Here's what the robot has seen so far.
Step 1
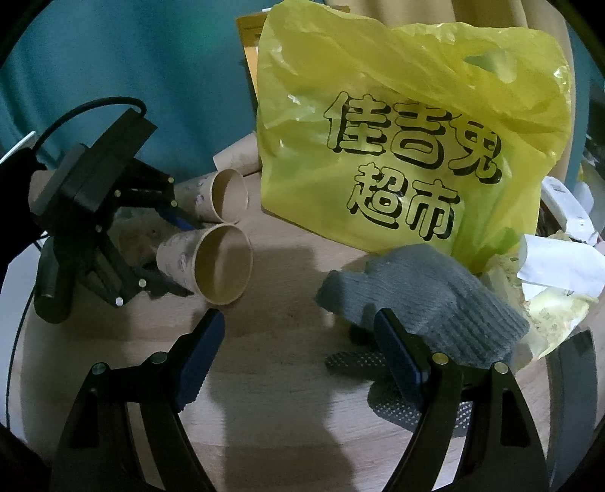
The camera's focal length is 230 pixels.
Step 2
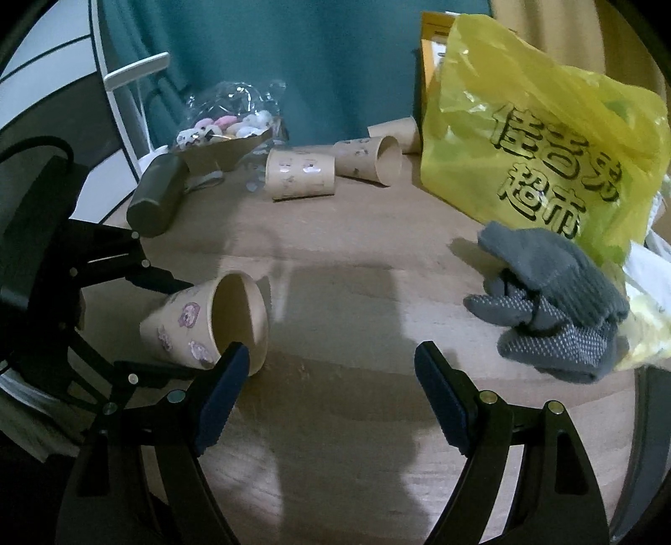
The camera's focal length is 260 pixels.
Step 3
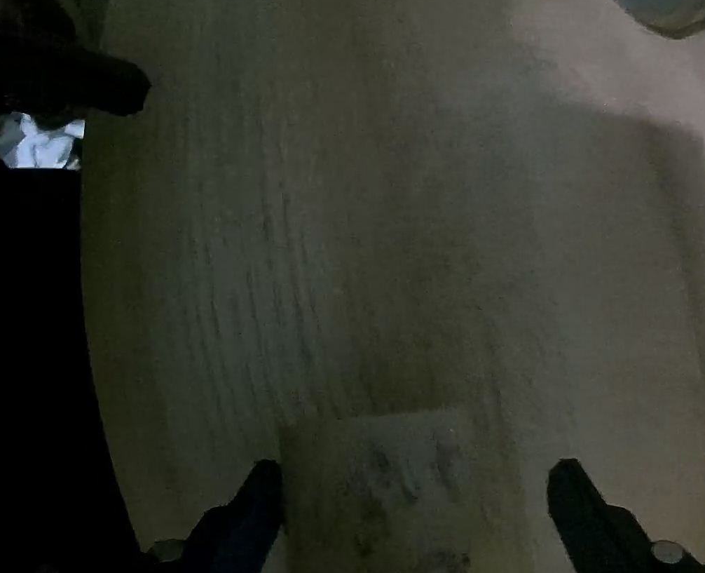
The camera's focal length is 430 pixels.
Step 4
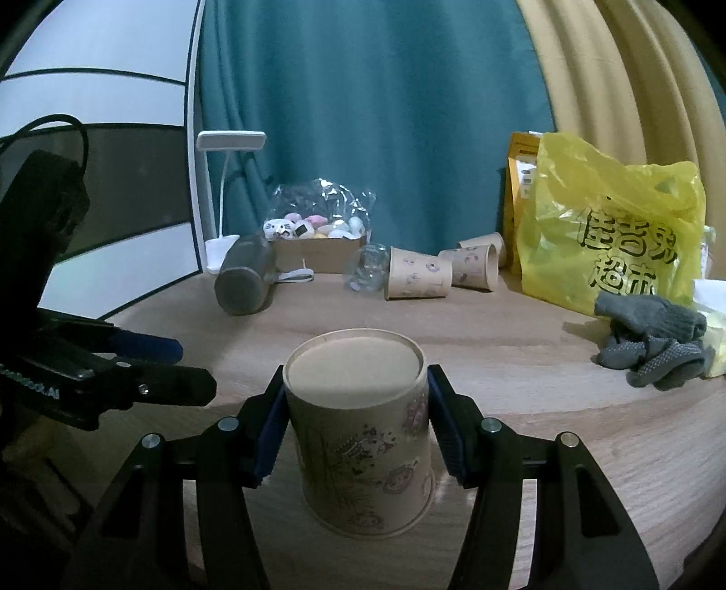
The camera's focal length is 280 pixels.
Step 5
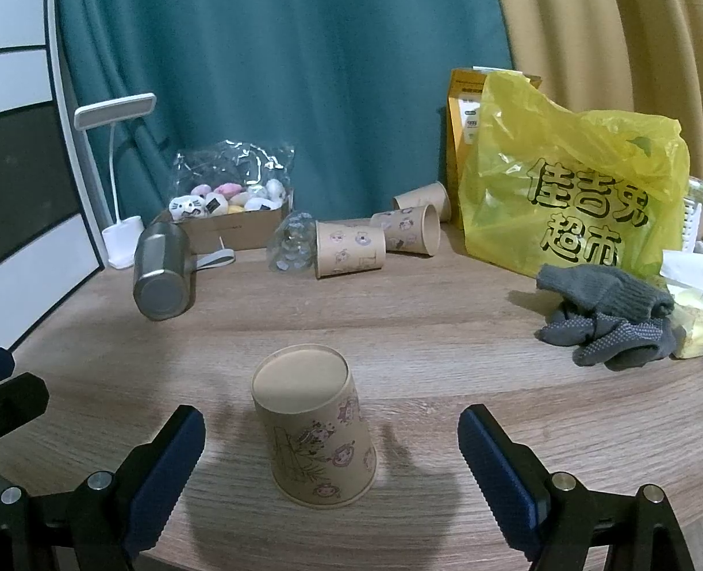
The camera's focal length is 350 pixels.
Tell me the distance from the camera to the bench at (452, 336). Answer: 31.8 centimeters
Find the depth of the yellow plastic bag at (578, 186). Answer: 34.8 centimeters
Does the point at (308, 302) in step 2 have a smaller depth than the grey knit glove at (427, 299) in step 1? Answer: No
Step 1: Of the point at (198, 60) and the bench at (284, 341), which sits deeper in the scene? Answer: The point at (198, 60)
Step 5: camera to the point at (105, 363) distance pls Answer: 32.3 centimeters
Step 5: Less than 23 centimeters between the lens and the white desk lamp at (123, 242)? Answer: No
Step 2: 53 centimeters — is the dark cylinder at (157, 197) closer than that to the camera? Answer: Yes
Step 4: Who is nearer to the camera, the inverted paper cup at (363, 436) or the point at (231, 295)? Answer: The inverted paper cup at (363, 436)
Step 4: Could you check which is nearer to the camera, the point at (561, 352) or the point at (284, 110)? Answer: The point at (561, 352)
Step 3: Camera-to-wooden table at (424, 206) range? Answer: 13.6 centimeters
